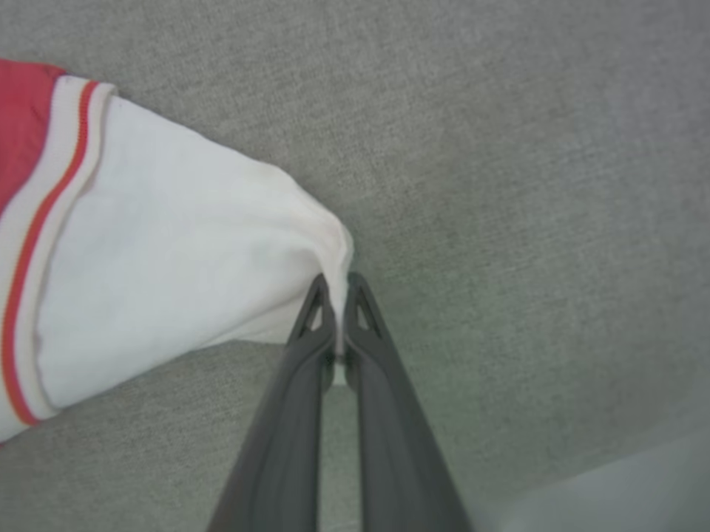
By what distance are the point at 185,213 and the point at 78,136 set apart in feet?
0.142

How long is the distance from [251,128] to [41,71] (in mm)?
72

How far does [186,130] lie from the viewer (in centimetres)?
11.5

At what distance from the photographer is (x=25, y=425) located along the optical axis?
0.115 meters

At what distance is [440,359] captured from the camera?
0.410 feet

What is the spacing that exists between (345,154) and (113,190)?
0.077 m

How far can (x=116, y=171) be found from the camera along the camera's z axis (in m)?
0.113

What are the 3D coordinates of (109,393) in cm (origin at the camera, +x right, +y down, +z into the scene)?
(-8.5, 4.4, 11.9)

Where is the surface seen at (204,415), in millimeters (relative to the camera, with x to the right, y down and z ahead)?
(-52, 52, 121)

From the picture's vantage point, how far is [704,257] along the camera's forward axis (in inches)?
4.83

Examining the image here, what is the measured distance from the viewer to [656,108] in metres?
0.115

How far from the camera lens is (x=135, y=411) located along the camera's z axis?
0.392ft

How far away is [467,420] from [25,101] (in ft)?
0.605

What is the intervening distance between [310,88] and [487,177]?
0.217 feet

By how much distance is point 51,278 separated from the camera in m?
0.108

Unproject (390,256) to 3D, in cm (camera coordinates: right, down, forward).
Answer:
(1.2, -0.3, 12.0)

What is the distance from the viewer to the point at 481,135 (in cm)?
11.8

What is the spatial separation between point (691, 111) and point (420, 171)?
8.9 cm
